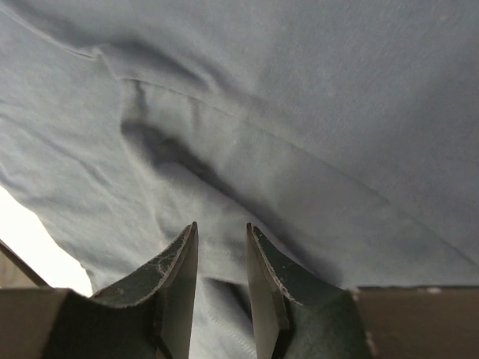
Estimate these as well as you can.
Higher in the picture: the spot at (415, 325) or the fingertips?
the fingertips
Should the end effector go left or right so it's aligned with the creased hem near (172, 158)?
left
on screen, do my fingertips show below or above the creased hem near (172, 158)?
below
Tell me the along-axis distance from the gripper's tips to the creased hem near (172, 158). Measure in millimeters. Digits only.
44
